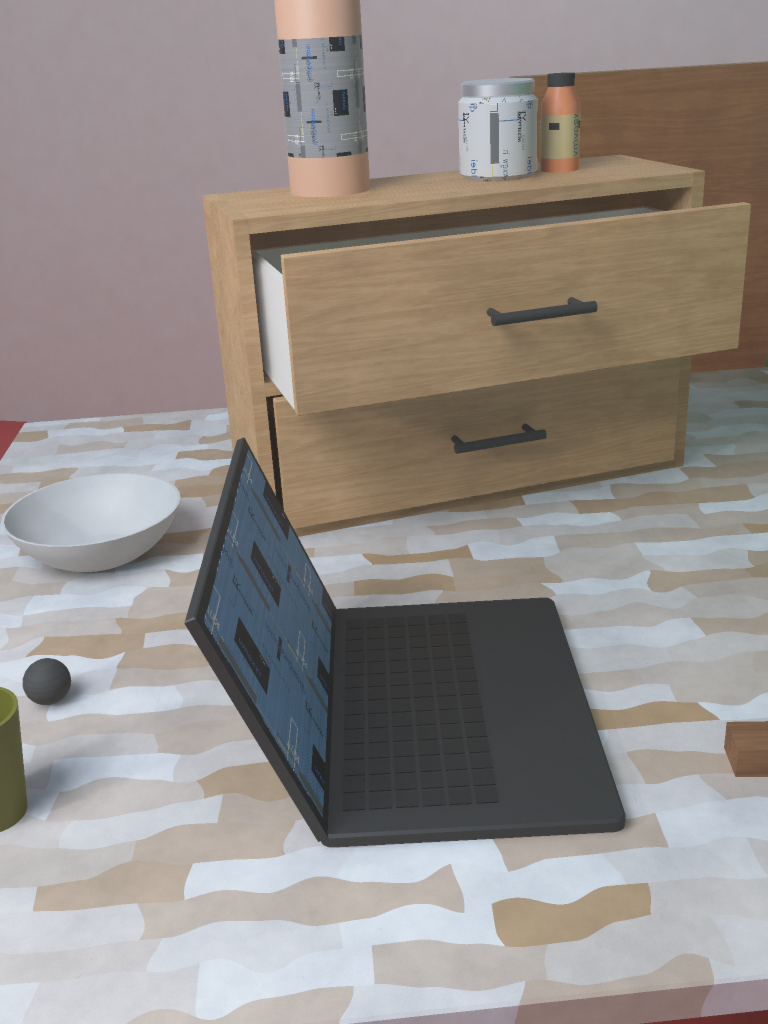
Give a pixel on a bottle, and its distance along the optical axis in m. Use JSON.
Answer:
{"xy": [560, 125], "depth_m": 1.194}

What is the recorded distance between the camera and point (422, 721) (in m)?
0.845

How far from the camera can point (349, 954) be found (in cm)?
65.4

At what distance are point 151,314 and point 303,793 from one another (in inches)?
138.76

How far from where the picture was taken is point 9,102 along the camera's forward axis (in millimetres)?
3811

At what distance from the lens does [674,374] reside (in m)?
1.243

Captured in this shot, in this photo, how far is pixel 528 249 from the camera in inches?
39.81

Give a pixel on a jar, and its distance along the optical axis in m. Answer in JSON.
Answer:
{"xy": [498, 129], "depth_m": 1.148}

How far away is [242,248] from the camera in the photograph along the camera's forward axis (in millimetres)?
1045

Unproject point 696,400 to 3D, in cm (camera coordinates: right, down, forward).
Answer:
(44.7, -15.9, 152.5)

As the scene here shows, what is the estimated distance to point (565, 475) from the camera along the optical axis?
125.1 centimetres

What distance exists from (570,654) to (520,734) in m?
0.123

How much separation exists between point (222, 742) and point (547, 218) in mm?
701

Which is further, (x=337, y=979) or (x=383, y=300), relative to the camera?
(x=383, y=300)

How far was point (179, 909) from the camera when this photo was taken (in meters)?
0.695

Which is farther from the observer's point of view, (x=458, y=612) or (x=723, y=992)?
(x=458, y=612)

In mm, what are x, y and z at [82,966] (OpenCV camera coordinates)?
(-186, 280, 657)

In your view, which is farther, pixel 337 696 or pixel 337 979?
pixel 337 696

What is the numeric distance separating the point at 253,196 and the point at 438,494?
0.386m
